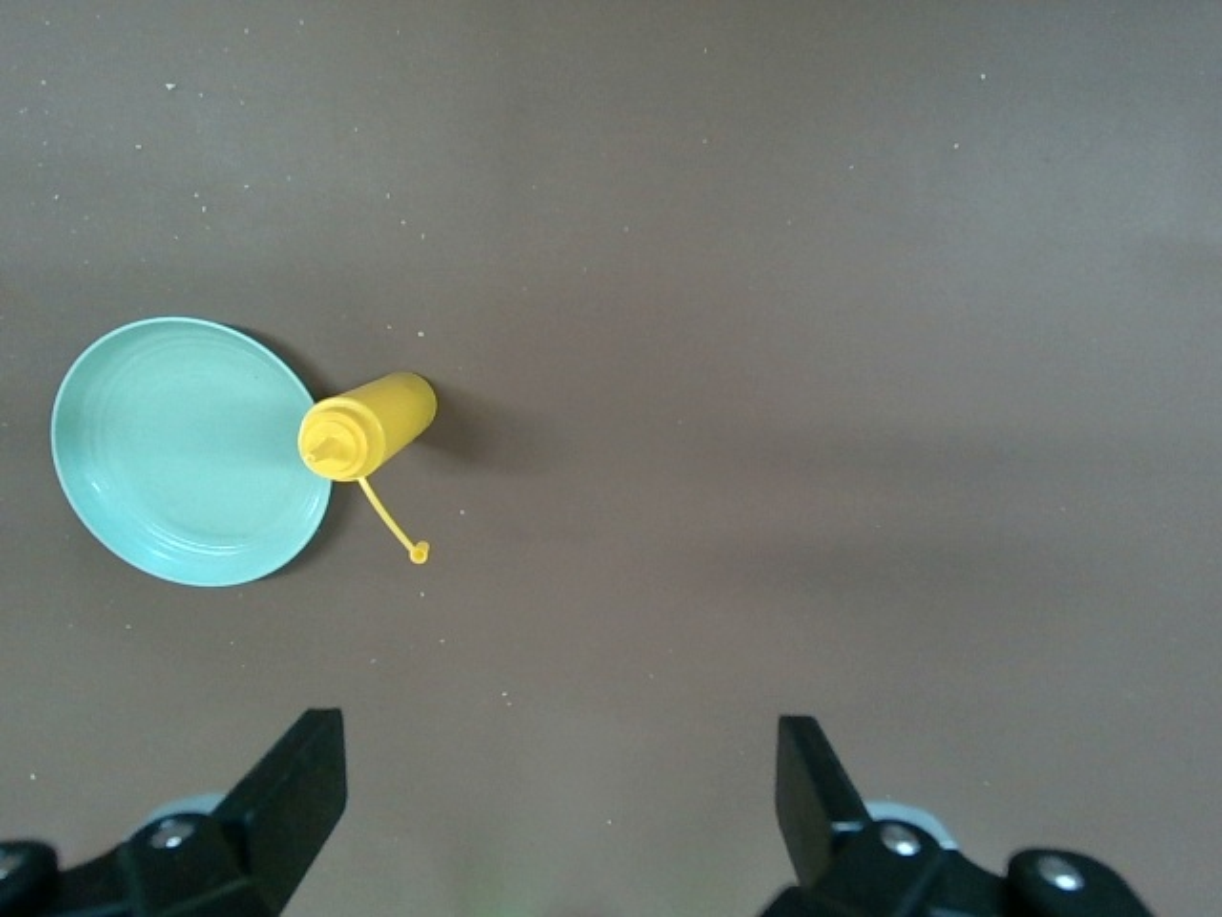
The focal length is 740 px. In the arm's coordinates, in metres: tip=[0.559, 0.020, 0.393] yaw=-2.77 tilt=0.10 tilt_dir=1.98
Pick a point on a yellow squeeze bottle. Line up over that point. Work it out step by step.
Yellow squeeze bottle: at (358, 428)
Spot straight below the gripper: (593, 428)
Gap right in the image: about -0.122 m
Gap up in the image: about 0.027 m
Image right, in the arm's axes = (cos(yaw), sin(yaw)) = (cos(-2.77), sin(-2.77)) = (-0.932, -0.363)
Image up, in the arm's axes = (-sin(yaw), cos(yaw)) = (0.363, -0.932)
Move = gap right * image right + gap up * image up = -0.122 * (-0.932, -0.363) + 0.027 * (0.363, -0.932) = (0.124, 0.019) m
Goal = tip + move = (0.559, 0.020) + (0.124, 0.019) = (0.683, 0.039) m
Length of the move = sqrt(0.124^2 + 0.019^2) = 0.125 m
Lined up before moving (within 0.02 m)? 0.125 >= 0.02, so no
